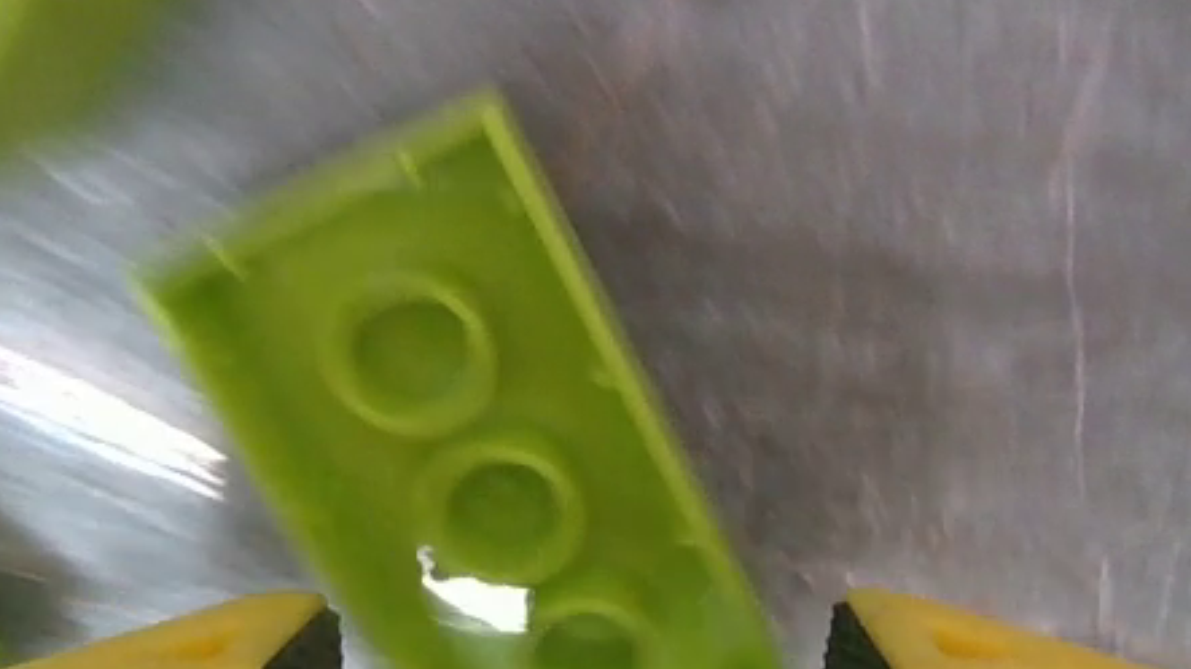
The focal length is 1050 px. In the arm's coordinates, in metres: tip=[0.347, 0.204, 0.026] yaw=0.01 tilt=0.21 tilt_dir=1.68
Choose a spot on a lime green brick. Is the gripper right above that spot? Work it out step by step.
Lime green brick: pixel (415, 364)
Spot straight below the gripper: (582, 636)
Error right in the image ≈ -0.014 m
Error up in the image ≈ 0.025 m
Image right, in the arm's axes = (cos(yaw), sin(yaw)) = (cos(0.01), sin(0.01)) = (1.000, 0.010)
Image up, in the arm's axes = (-sin(yaw), cos(yaw)) = (-0.010, 1.000)
Move = error right × image right + error up × image up = -0.014 × (1.000, 0.010) + 0.025 × (-0.010, 1.000) = (-0.014, 0.025) m
New position = tip + move = (0.347, 0.204) + (-0.014, 0.025) = (0.333, 0.229) m
Length of the move = √((-0.014)² + 0.025²) = 0.029 m
Lined up (within 0.02 m)? 0.029 ≥ 0.02, so no
